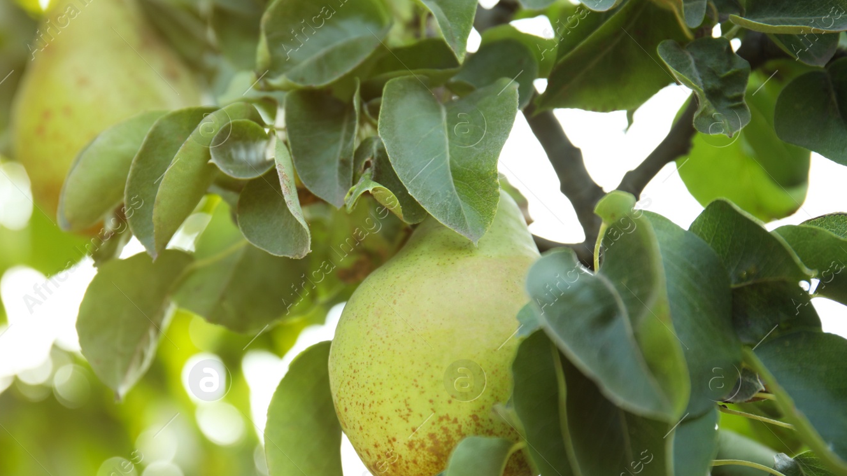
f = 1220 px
Please determine how far apart the green leaf at (642,293) and the tree branch at (568,170) are. Round it. Use a full sentence.
=> The estimated distance from the tree branch at (568,170) to the green leaf at (642,293) is 7 inches.
how far away is the brown branch at (663,153) from the camera in this shot
Round it. Use a full sentence.
=> The photo places the brown branch at (663,153) at a depth of 19 inches.
Along the camera's depth axis, how much farther is the tree branch at (568,170) than the ripe green pear at (434,350)? Round it. Use a full sentence.
=> The distance from the camera to the tree branch at (568,170) exceeds that to the ripe green pear at (434,350) by 4 inches.
